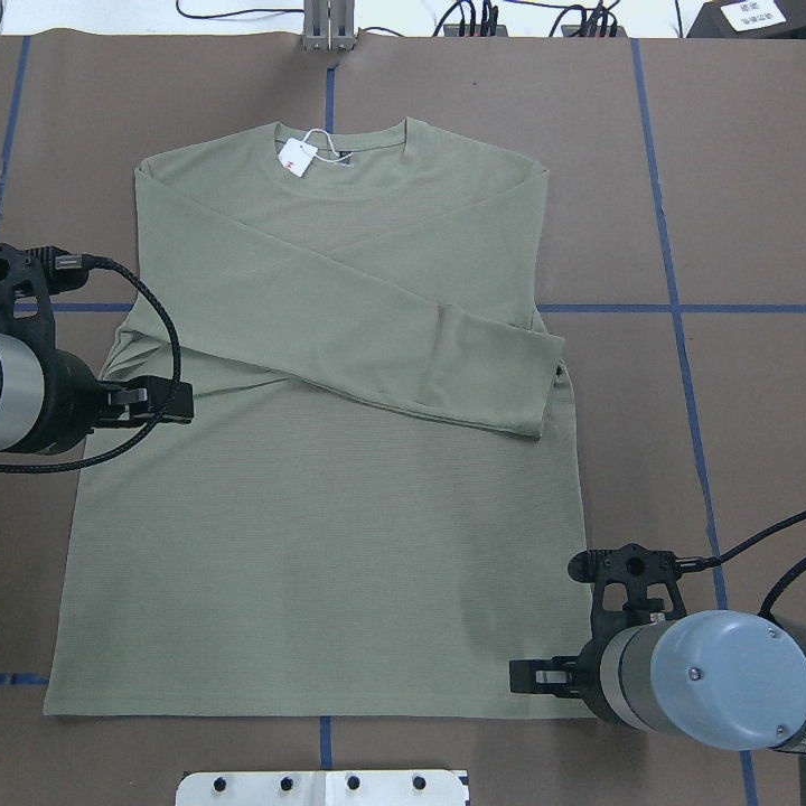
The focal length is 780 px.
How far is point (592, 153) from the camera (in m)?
0.980
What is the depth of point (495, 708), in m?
0.743
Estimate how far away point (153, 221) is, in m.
0.924
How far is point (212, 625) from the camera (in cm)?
77.0
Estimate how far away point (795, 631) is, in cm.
48.3
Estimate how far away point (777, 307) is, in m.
0.901
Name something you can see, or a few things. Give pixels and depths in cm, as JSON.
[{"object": "aluminium frame post", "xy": [328, 25], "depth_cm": 99.1}]
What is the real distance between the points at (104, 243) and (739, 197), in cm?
77.0
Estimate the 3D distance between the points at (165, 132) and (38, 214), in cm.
18.7
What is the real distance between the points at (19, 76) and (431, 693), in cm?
90.3
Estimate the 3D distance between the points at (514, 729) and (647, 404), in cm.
37.2
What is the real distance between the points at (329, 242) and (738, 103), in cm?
57.1
